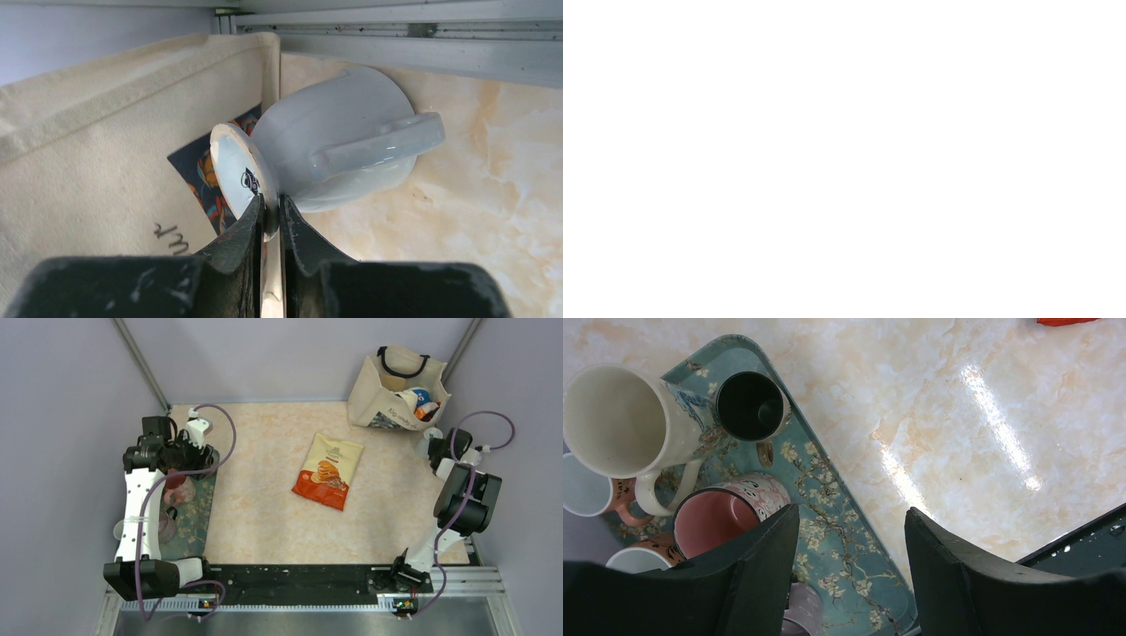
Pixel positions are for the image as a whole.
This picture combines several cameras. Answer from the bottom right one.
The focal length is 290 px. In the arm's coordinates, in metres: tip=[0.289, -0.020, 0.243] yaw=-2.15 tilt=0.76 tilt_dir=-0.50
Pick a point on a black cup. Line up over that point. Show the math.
Black cup: at (751, 405)
Going straight down, the gripper lands at: (862, 472)
Gap right in the picture ≈ -0.127 m
Gap up in the picture ≈ 0.082 m
Picture right, in the arm's axes = (cos(yaw), sin(yaw)) = (cos(-2.15), sin(-2.15)) = (-0.547, -0.837)
Picture up, in the arm's axes = (-sin(yaw), cos(yaw)) = (0.837, -0.547)
Move = gap right × picture right + gap up × picture up = -0.127 × (-0.547, -0.837) + 0.082 × (0.837, -0.547) = (0.138, 0.061) m
New position = tip + move = (0.289, -0.020) + (0.138, 0.061) = (0.427, 0.041) m
Length of the move = √(0.138² + 0.061²) = 0.151 m
Already lined up (within 0.02 m)? 0.151 ≥ 0.02, so no
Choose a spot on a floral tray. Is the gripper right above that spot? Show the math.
Floral tray: at (841, 549)
Going straight down, the gripper lands at: (862, 472)
Gap right in the picture ≈ -0.026 m
Gap up in the picture ≈ -0.104 m
Picture right, in the arm's axes = (cos(yaw), sin(yaw)) = (cos(-2.15), sin(-2.15)) = (-0.547, -0.837)
Picture up, in the arm's axes = (-sin(yaw), cos(yaw)) = (0.837, -0.547)
Move = gap right × picture right + gap up × picture up = -0.026 × (-0.547, -0.837) + (-0.104) × (0.837, -0.547) = (-0.073, 0.079) m
New position = tip + move = (0.289, -0.020) + (-0.073, 0.079) = (0.216, 0.059) m
Length of the move = √((-0.073)² + 0.079²) = 0.108 m
Lined up (within 0.02 m)? 0.108 ≥ 0.02, so no
